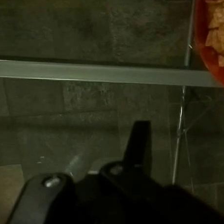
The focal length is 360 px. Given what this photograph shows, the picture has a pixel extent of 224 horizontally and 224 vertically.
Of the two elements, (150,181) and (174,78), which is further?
(174,78)

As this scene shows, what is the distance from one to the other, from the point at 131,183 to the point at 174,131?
1.08m

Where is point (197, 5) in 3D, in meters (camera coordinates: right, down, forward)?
(0.062, -0.079, 0.257)

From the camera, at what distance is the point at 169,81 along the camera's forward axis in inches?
12.72

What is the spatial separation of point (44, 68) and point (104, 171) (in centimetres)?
21.9

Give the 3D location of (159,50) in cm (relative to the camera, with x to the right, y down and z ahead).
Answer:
(14.1, -18.3, 106.4)

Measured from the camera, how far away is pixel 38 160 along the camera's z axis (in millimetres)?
1220

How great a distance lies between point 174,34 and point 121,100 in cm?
26.3

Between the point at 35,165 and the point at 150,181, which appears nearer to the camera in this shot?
the point at 150,181

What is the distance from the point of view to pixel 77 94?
3.705ft

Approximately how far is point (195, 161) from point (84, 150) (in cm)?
37.0

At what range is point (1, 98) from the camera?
1.14 m

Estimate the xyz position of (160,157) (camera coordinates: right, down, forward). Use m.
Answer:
(0.163, 0.154, 1.207)

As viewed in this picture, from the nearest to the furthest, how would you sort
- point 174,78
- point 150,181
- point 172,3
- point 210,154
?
point 150,181 → point 174,78 → point 172,3 → point 210,154

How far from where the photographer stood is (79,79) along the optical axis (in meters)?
0.33

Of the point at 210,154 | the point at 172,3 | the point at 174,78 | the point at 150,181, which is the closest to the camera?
the point at 150,181

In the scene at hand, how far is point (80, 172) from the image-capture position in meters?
1.24

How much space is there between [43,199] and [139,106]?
1.04m

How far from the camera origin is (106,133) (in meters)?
1.18

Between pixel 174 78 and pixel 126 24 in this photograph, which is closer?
pixel 174 78

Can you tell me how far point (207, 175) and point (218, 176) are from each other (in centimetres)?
4.2

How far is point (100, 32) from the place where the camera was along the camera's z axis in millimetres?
1052

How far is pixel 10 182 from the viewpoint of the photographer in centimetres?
125.5
